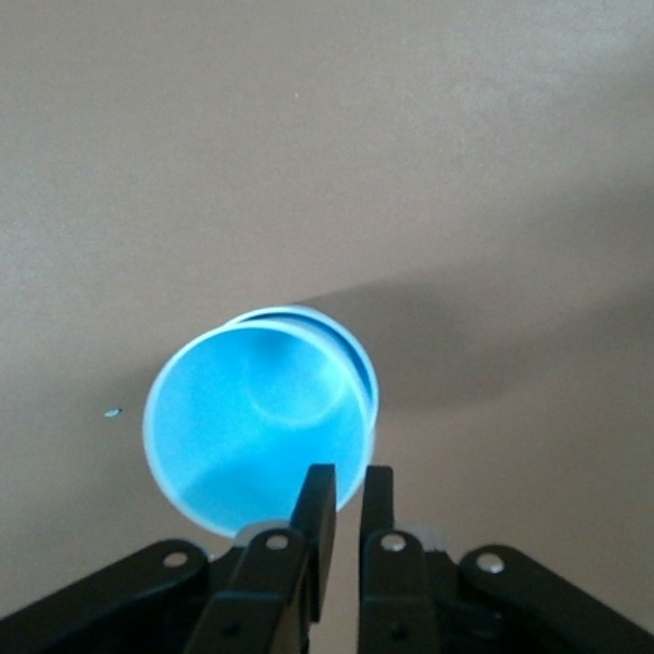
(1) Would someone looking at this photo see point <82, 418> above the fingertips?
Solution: Yes.
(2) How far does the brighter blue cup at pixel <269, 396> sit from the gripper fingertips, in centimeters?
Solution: Around 14.1 cm.
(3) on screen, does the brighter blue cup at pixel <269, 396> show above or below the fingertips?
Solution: Above.
